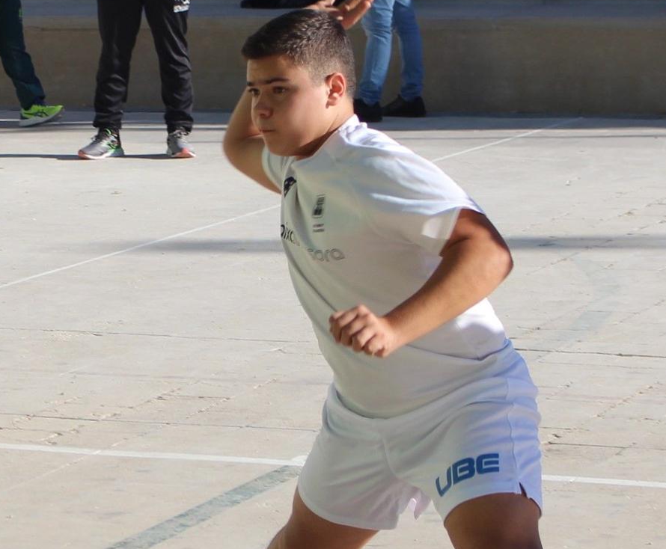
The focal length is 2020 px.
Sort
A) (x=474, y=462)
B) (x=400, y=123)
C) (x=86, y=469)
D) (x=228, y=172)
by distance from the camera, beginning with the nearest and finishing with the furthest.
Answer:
(x=474, y=462) → (x=86, y=469) → (x=228, y=172) → (x=400, y=123)

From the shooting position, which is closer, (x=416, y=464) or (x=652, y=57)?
(x=416, y=464)

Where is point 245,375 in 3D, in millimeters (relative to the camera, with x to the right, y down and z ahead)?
(-294, 342, 6831)

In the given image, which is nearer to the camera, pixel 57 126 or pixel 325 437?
pixel 325 437

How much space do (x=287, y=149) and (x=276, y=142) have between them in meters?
0.03

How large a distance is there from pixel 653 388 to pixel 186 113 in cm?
572

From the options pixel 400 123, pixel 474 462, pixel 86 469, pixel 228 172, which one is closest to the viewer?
pixel 474 462

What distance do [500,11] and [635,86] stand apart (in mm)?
1269

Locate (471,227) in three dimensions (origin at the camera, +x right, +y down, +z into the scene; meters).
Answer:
(0.26, -0.09, 3.77)

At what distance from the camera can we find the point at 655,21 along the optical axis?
13383 millimetres

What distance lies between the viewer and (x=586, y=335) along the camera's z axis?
727 cm

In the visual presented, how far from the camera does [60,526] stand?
210 inches

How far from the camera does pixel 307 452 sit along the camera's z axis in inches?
232

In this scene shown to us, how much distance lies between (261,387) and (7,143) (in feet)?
21.3

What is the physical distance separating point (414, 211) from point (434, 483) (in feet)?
1.76

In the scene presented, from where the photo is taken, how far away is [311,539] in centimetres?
422

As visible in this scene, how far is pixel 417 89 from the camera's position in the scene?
1332 cm

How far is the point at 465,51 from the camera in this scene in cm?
1388

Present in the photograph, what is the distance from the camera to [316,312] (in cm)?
412

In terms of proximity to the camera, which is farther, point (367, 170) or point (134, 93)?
point (134, 93)

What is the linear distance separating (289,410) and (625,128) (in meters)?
6.94

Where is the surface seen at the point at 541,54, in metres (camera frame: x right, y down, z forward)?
(1.42, -1.50, 13.72)

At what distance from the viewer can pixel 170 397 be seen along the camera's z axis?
21.6 feet
